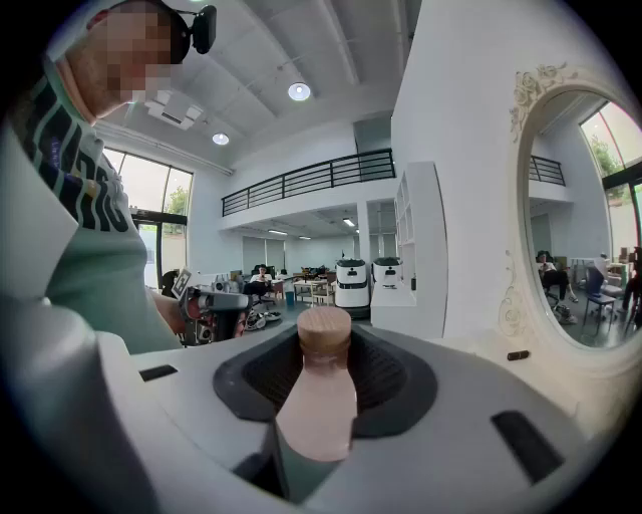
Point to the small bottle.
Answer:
(322,402)

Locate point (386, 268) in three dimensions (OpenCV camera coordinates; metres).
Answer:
(1.087, 0.270, 2.485)

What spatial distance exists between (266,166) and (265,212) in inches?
67.30

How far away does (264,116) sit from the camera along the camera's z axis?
379.1 centimetres

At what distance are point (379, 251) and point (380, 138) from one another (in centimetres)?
406.2

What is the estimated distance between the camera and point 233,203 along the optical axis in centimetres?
519.1

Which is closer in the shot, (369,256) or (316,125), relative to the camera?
(369,256)

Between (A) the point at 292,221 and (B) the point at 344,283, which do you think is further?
(A) the point at 292,221

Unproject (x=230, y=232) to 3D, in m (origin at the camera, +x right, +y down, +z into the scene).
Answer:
(-3.953, -0.867, 5.798)

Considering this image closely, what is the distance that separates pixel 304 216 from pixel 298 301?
262.6cm

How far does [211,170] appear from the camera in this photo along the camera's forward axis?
4.673 metres

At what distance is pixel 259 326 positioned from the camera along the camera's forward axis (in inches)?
95.43

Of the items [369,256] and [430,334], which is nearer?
[430,334]

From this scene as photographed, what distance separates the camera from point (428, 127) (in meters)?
0.884

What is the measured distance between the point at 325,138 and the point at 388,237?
4.235 metres

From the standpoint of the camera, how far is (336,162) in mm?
3749

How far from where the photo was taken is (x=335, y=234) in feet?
22.233

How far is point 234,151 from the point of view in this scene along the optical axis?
498.4cm
